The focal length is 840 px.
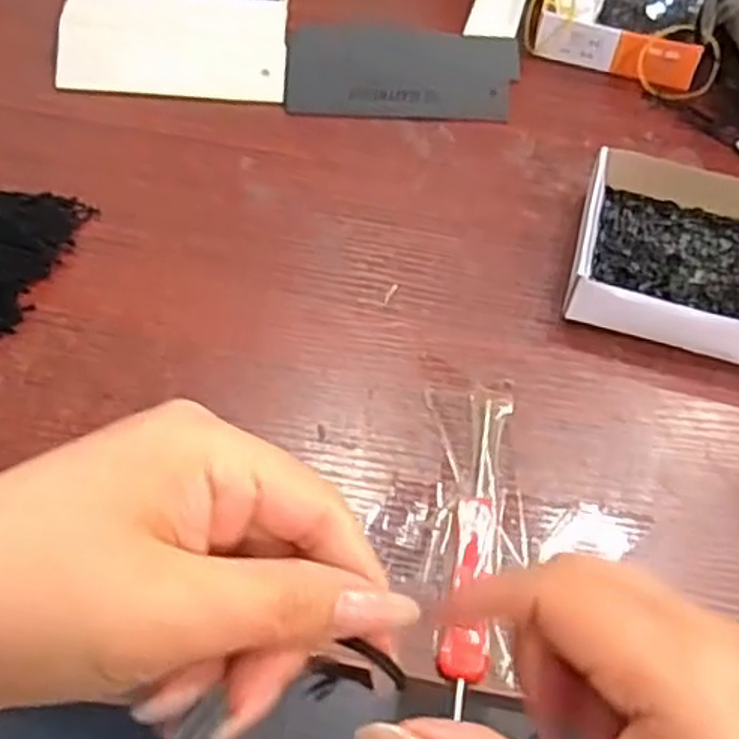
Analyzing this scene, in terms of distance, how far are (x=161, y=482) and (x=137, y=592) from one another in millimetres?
22

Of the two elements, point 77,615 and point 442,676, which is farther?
point 442,676

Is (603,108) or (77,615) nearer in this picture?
(77,615)

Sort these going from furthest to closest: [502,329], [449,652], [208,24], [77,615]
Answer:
[208,24] > [502,329] > [449,652] > [77,615]

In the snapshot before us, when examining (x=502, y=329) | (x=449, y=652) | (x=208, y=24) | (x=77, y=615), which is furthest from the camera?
(x=208, y=24)

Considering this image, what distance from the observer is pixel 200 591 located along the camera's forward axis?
175mm

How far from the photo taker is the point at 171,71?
0.471m

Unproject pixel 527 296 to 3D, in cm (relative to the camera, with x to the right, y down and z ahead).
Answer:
(7.4, -3.4, 39.1)

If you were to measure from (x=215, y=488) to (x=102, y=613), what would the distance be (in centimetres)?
3.4

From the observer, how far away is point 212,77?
0.469m

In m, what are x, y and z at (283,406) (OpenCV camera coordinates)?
(-0.035, 0.014, 0.344)

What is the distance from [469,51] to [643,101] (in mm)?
108

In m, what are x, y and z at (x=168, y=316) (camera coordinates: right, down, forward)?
(-0.089, -0.024, 0.372)

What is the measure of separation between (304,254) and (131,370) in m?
0.099

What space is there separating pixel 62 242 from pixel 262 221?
0.094 m

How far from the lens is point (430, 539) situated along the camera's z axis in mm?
316

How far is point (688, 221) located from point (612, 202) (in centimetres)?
3.9

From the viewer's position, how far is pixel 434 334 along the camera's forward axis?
37.5 centimetres

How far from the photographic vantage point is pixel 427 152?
0.448 meters

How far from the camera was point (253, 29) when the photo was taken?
1.560ft

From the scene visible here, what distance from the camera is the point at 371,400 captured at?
35.1 centimetres

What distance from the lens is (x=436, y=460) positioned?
1.105 feet

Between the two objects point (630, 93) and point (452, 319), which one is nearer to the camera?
point (452, 319)
